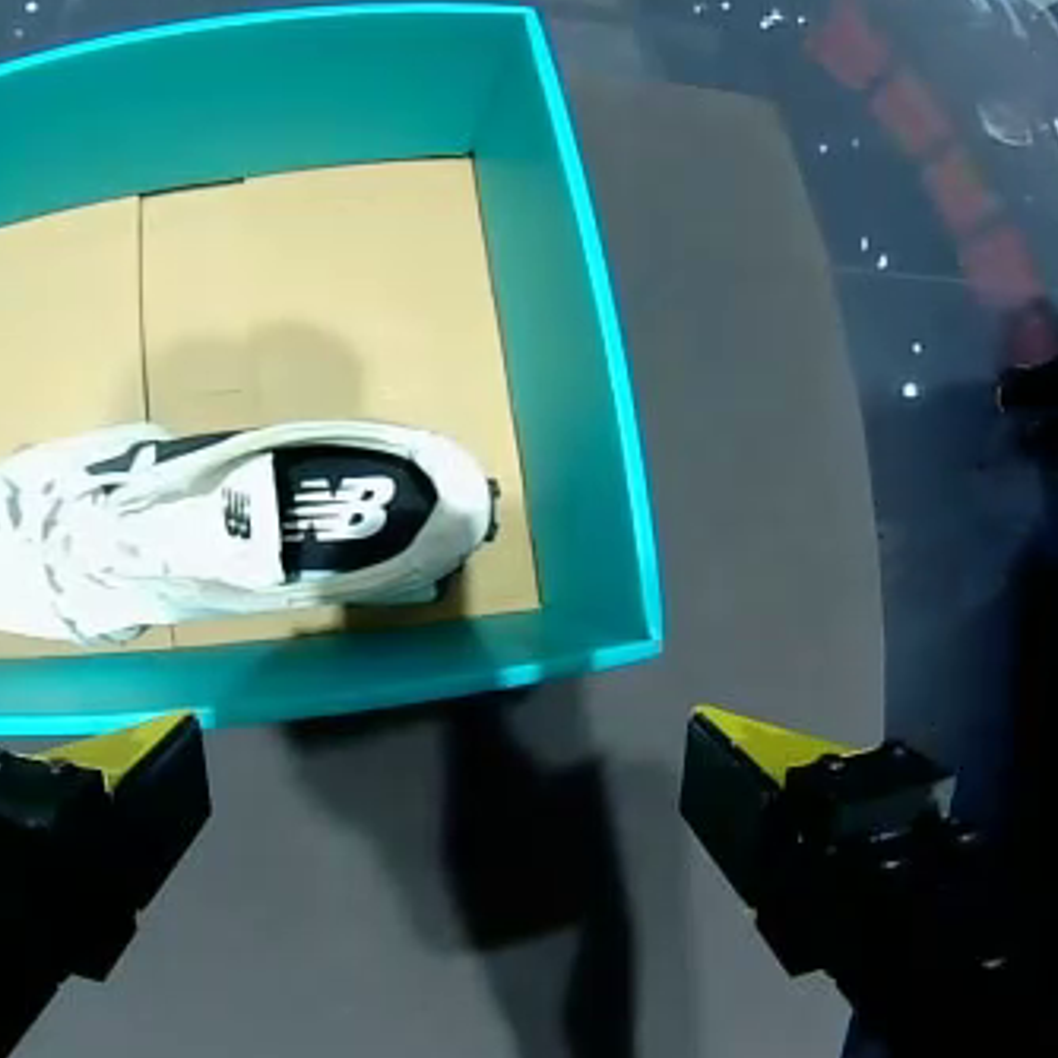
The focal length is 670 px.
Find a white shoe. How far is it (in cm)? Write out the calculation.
Pixel: (213, 524)
Edges: (199, 437), (226, 618)
Size in pixels = sqrt((226 - 199)^2 + (618 - 437)^2) = 183 px
Real size ≈ 7.8 cm
Depth = focal length * real size / size in pixels = 670 * 7.8 / 183 = 28.6 cm
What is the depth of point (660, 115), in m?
0.44
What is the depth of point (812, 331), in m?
0.44
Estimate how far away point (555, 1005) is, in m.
0.36
